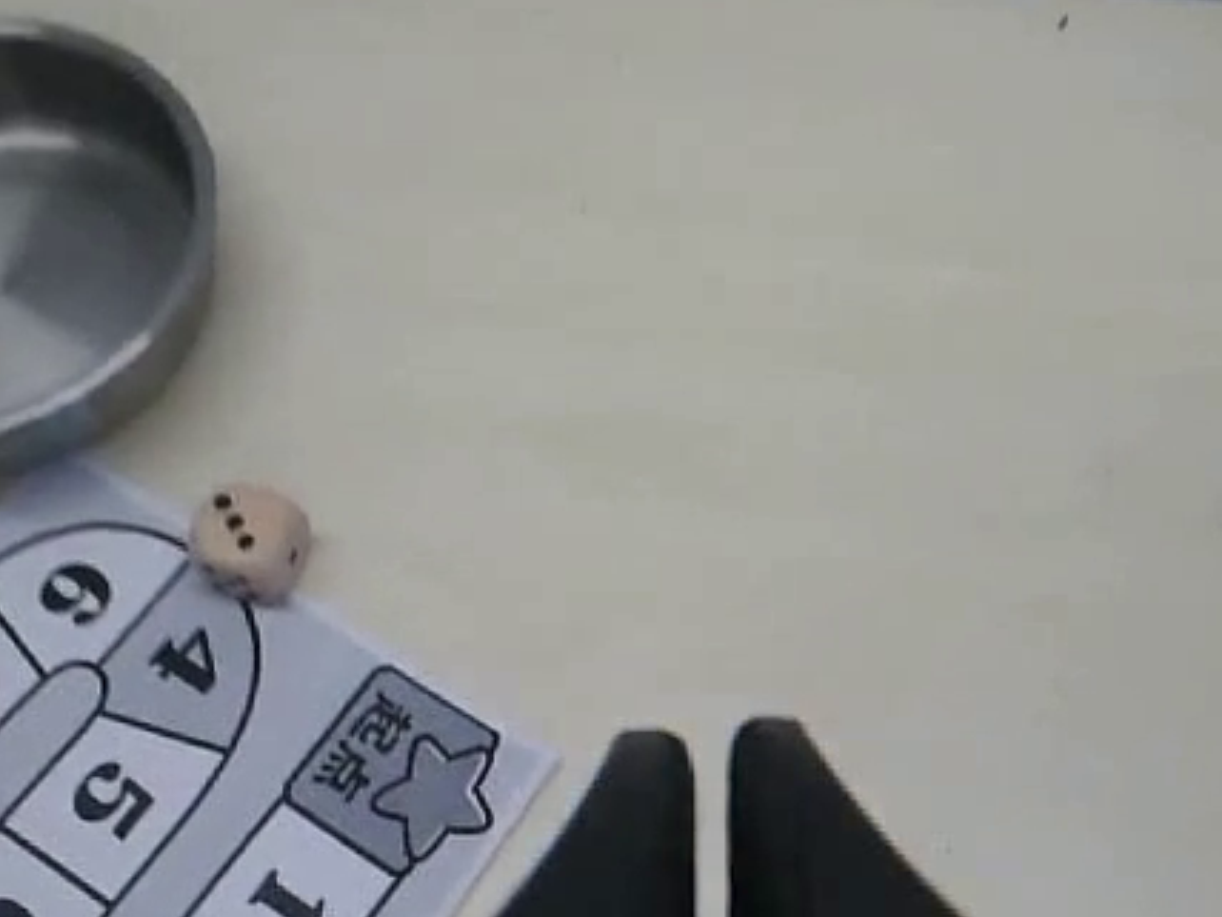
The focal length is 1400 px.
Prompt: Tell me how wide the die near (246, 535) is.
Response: Roughly 3.8 centimetres.

